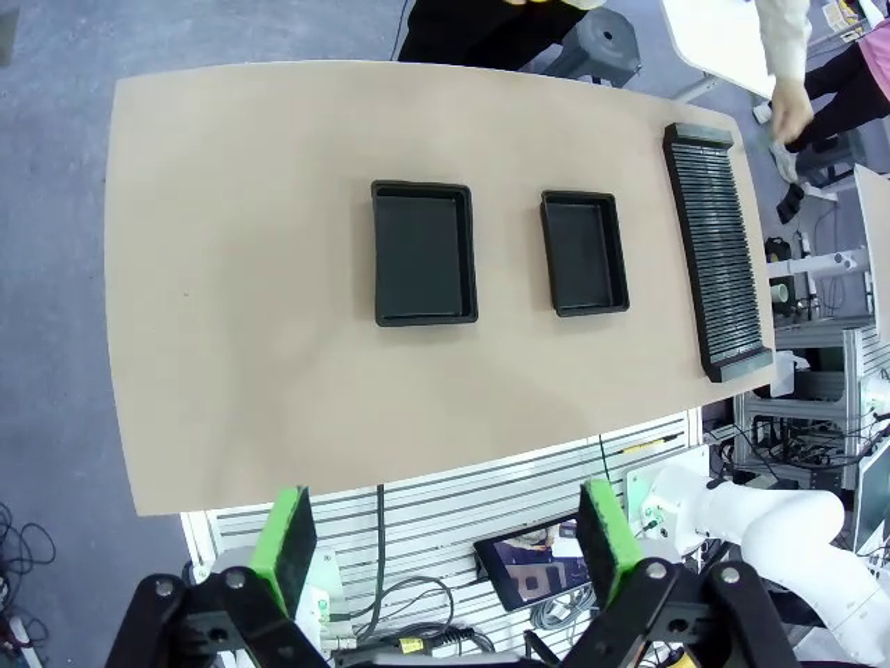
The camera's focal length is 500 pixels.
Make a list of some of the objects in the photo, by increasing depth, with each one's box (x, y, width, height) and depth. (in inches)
- black rectangular tray: [371, 181, 107, 146], 26.4 in
- black rectangular tray: [541, 191, 89, 126], 29.9 in
- black tablet: [474, 514, 116, 97], 31.1 in
- black slotted rack: [663, 124, 109, 259], 33.2 in
- white table: [661, 0, 114, 102], 37.3 in
- gray plastic stool: [541, 8, 100, 80], 54.9 in
- gray plastic stool: [797, 129, 68, 59], 89.1 in

